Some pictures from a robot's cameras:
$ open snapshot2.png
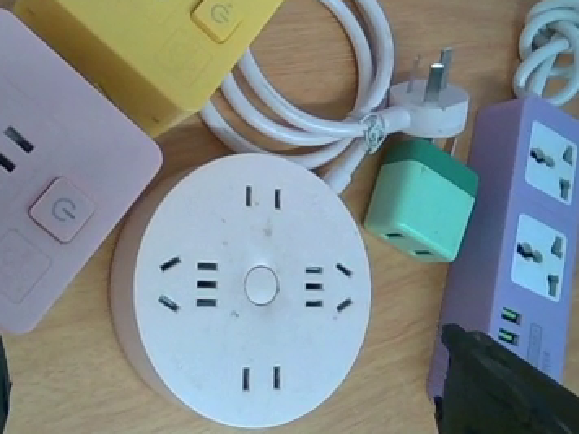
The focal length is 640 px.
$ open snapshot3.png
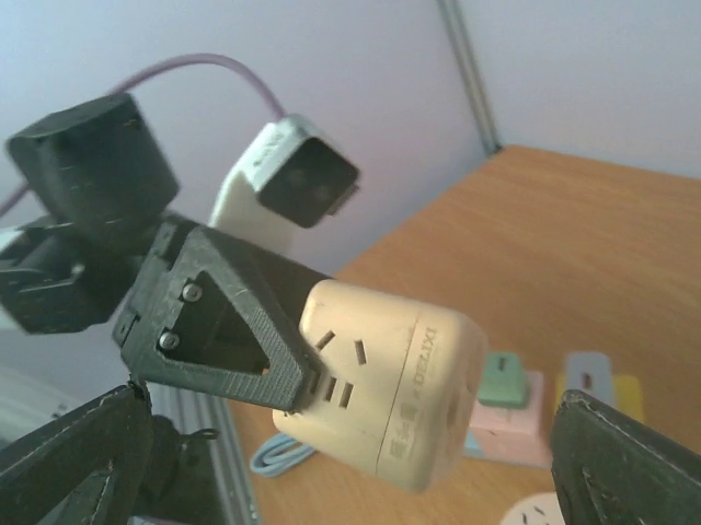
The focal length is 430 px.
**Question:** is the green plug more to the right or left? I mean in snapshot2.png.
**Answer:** Right

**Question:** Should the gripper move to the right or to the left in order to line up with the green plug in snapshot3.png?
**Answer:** Right

